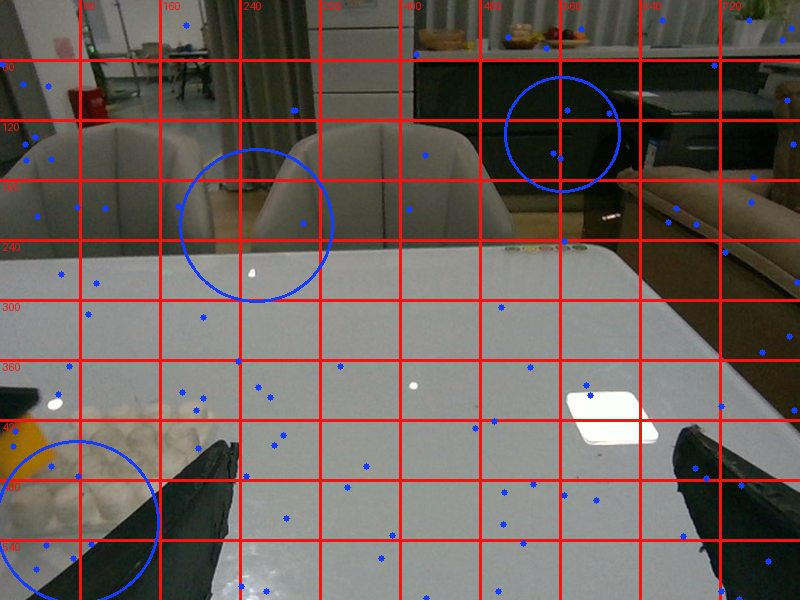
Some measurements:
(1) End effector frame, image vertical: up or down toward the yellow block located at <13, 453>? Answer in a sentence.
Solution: To aim directly at the yellow block located at <13, 453>, the end effector must shift, in its own camera frame, down.
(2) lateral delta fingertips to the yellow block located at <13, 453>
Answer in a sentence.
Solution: Taken left-right from the claw, the yellow block located at <13, 453> is located 251 millimetres to the left.
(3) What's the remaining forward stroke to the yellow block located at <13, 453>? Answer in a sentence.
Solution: The approach-axis offset between the TCP and the yellow block located at <13, 453> is 177 millimetres.
